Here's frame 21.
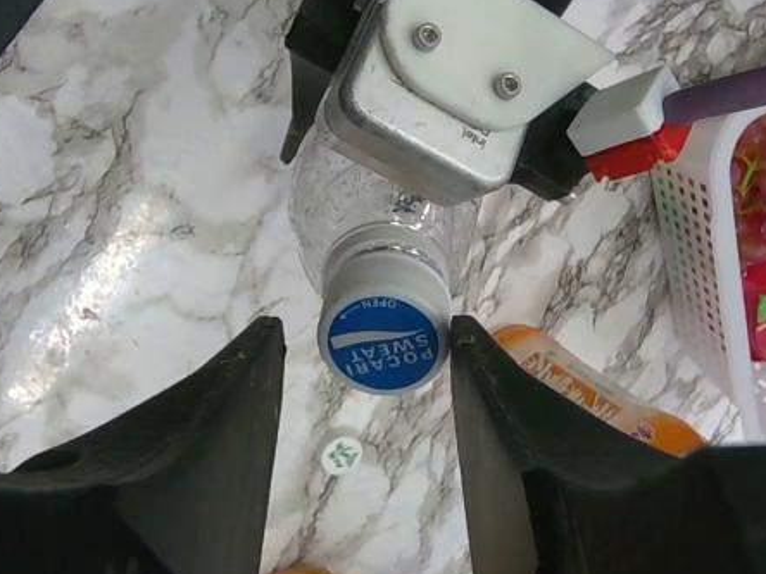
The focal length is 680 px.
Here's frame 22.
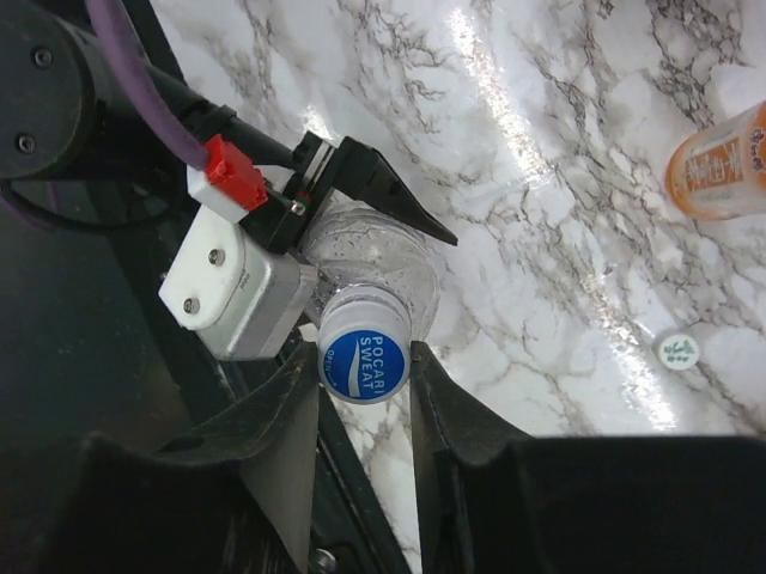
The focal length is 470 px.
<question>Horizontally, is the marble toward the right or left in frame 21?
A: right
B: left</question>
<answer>B</answer>
